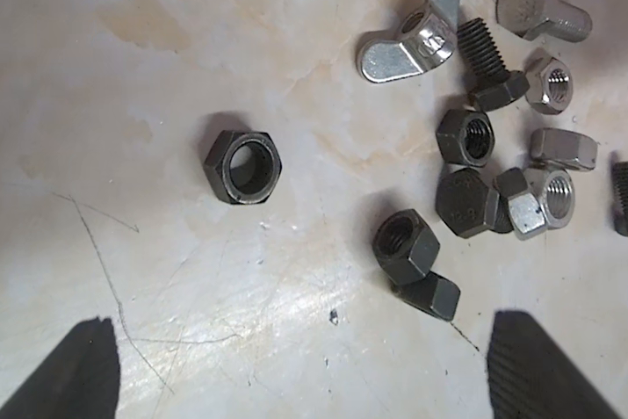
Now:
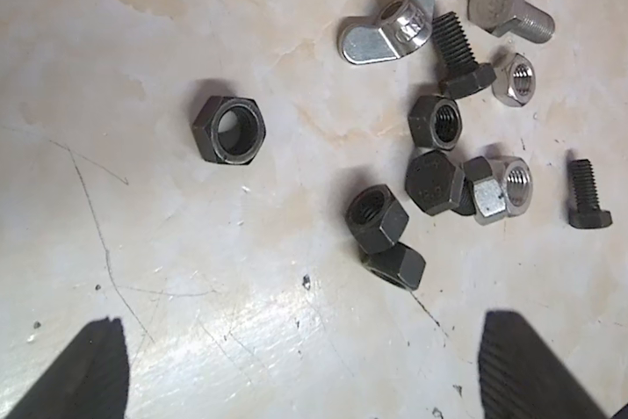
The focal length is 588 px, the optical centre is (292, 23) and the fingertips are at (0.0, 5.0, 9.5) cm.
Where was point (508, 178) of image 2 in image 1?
[547, 190]
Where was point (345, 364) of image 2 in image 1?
[379, 400]
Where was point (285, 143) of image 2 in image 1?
[305, 172]
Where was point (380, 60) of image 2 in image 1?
[403, 76]
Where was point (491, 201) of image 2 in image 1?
[529, 217]
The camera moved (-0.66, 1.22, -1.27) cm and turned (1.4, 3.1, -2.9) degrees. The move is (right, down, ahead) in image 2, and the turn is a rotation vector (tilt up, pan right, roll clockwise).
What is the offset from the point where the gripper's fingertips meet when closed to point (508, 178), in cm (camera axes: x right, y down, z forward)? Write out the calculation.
In image 1: (547, 190)
Lens distortion: small
Without the rotation = (547, 190) rotated by (-1.4, -3.1, 2.9) degrees = (503, 214)
Disparity in y = 214 − 178 = 36 px
Pixels from centre = 214 − 23 = 191 px
Depth = (focal length × move down − pixels from centre × move ahead) ÷ disparity = (588 × 1.22 − 191 × (-1.27)) ÷ 36 = (717.36 − (-242.57)) ÷ 36 = 959.93 ÷ 36 = 26.7 cm
Right of the camera ≈ 9.8 cm
Down from the camera ≈ 6.6 cm
From the fingertips = (right, down, depth) − fingertips = (9.8, 6.6, 26.7) − (0.0, 5.0, 9.5) = (9.8, 1.6, 17.2) cm
Would closing now pinch that exact spot? no
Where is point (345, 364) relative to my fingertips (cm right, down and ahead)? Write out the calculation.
In image 1: (379, 400)
Lens distortion: small
Without the rotation = (379, 400) rotated by (-1.4, -3.1, 2.9) degrees = (328, 422)
Disparity in y = 422 − 364 = 58 px
Pixels from centre = 422 − 23 = 399 px
Depth = (focal length × move down − pixels from centre × move ahead) ÷ disparity = (588 × 1.22 − 399 × (-1.27)) ÷ 58 = (717.36 − (-506.73)) ÷ 58 = 1224.09 ÷ 58 = 21.1 cm
Right of the camera ≈ 1.9 cm
Down from the camera ≈ 11.5 cm
From the fingertips = (right, down, depth) − fingertips = (1.9, 11.5, 21.1) − (0.0, 5.0, 9.5) = (1.9, 6.5, 11.6) cm
Would closing now pinch that exact spot? no
